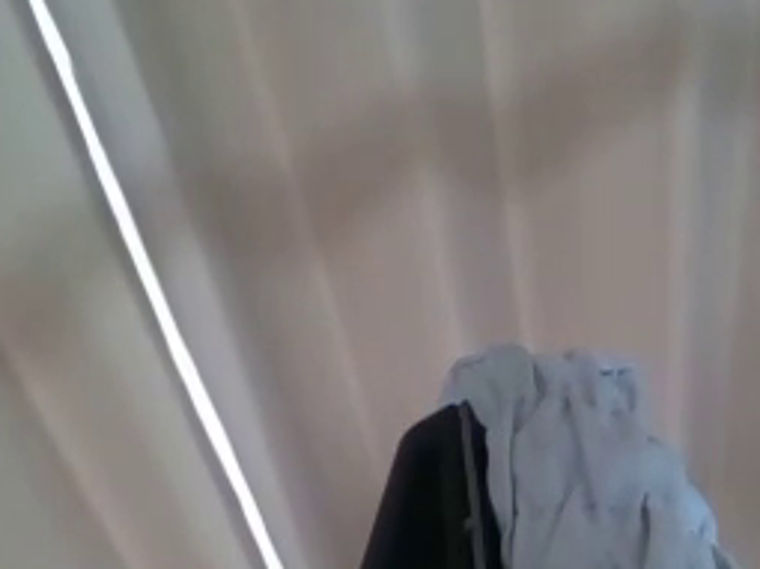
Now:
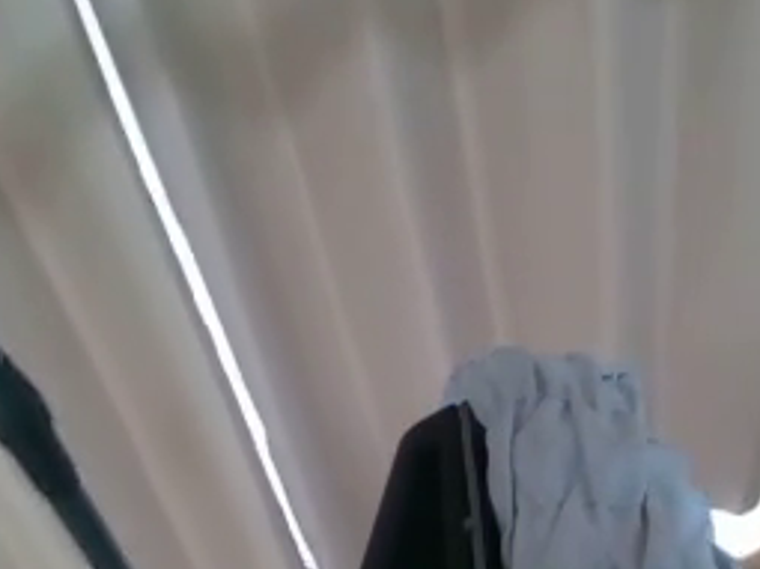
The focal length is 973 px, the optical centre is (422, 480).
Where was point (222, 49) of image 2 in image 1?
[253, 192]
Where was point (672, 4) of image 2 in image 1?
[750, 127]
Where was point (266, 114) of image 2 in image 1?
[301, 259]
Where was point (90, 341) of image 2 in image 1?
[100, 502]
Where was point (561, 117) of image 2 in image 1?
[625, 248]
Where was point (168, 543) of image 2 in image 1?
out of view
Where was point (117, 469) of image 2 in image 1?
out of view
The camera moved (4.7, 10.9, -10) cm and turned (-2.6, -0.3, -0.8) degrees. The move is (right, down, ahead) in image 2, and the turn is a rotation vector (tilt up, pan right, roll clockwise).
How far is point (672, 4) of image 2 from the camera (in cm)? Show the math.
Match in image 1: (750, 127)
Lens distortion: small
Corrected for the turn = (750, 127) rotated by (2.6, 0.3, 0.8) degrees = (767, 80)
Parallax in x = 767 - 672 = 95 px
Pixels from centre = 767 - 422 = 345 px
Depth = (focal length * move right - pixels from centre * move ahead) / parallax = (973 * 4.7 - 345 * (-10)) / 95 = (4573.1 - (-3450)) / 95 = 8023.1 / 95 = 84.5 cm
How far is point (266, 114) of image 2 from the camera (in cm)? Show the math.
Match in image 1: (301, 259)
Lens distortion: small
Corrected for the turn = (301, 259) rotated by (2.6, 0.3, 0.8) degrees = (308, 211)
Parallax in y = 211 - 114 = 97 px
Pixels from centre = 211 - 480 = -269 px
Depth = (focal length * move down - pixels from centre * move ahead) / parallax = (973 * 10.9 - (-269) * (-10)) / 97 = (10605.7 - 2690) / 97 = 7915.7 / 97 = 81.6 cm
